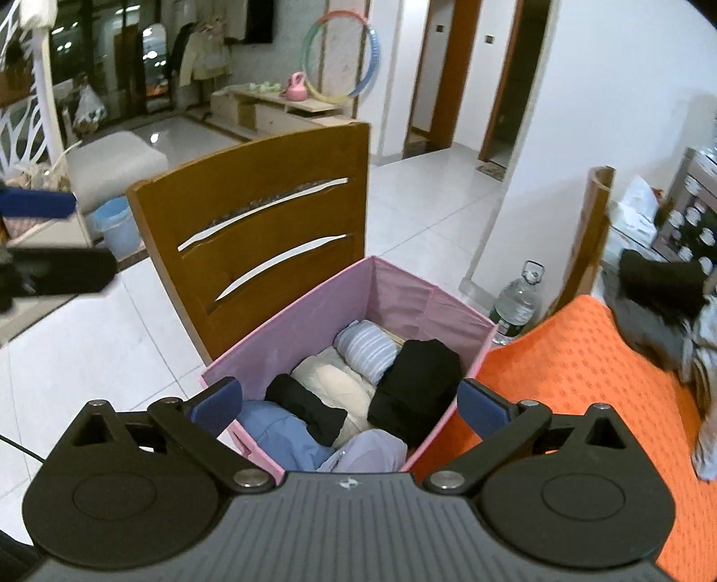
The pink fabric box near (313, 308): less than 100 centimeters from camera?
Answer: Yes
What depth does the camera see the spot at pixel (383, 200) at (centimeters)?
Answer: 220 centimeters
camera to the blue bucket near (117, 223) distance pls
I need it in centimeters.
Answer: 152 centimeters
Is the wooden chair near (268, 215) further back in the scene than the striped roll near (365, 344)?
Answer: No
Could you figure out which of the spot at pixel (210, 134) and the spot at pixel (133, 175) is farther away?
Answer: The spot at pixel (210, 134)
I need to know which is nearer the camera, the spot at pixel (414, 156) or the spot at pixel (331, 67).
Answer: The spot at pixel (331, 67)
